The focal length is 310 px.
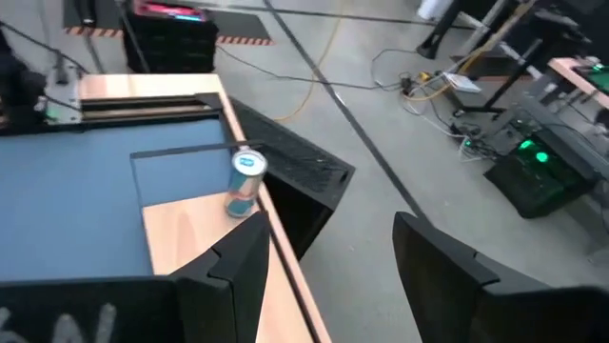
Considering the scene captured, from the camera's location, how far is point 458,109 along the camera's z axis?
9.620 feet

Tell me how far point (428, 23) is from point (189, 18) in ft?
12.170

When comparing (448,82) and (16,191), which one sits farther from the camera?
(448,82)

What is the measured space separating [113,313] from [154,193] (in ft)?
2.025

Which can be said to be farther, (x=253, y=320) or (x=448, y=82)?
(x=448, y=82)

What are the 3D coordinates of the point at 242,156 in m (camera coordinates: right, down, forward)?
(-0.104, -0.026, 0.486)

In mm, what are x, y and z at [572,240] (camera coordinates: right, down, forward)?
(1981, 506, 2287)

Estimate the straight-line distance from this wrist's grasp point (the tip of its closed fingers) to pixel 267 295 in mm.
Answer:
436

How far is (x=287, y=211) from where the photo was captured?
1165mm

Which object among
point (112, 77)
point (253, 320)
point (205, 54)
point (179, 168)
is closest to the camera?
point (253, 320)

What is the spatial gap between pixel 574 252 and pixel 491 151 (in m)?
0.943

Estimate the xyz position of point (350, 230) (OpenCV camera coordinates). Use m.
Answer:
(0.238, 0.320, 1.734)

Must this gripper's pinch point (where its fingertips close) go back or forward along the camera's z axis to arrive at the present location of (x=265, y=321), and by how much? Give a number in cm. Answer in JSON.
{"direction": "forward", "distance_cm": 36.6}

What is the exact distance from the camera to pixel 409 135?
8.165 feet

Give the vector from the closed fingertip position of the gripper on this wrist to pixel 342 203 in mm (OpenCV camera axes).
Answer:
(190, 161, 1727)

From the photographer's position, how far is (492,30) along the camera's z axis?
345.7 cm

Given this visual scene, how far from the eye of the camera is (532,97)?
7.632 ft

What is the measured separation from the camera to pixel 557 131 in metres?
2.184

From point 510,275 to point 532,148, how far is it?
266.3 centimetres

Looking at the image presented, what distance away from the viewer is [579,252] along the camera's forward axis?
2226 millimetres

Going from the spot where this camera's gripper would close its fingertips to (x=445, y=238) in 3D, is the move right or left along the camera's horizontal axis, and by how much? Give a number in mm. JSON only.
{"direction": "right", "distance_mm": 27}

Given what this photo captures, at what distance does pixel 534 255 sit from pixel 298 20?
2.880m

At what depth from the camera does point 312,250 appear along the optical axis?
1.576m

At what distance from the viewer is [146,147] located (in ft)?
2.139

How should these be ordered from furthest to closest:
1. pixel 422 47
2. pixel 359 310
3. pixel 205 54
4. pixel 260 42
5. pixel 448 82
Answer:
pixel 422 47 > pixel 448 82 > pixel 260 42 > pixel 205 54 > pixel 359 310

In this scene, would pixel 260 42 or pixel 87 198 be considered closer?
pixel 87 198

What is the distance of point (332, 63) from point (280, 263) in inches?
101.32
